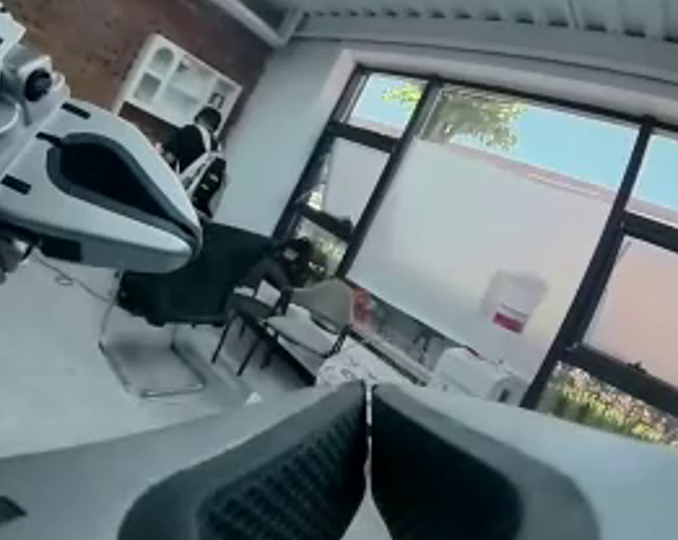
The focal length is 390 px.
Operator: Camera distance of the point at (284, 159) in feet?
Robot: 18.1 ft
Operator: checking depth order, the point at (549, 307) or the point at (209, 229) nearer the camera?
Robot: The point at (209, 229)
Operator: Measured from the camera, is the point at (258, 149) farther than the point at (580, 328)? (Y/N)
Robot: Y
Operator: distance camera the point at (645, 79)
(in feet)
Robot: 8.6 ft
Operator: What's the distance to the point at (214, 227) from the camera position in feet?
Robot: 8.7 ft
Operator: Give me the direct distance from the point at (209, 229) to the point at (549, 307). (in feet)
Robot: 10.2 ft
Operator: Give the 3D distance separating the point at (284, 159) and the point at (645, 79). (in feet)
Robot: 15.1 ft
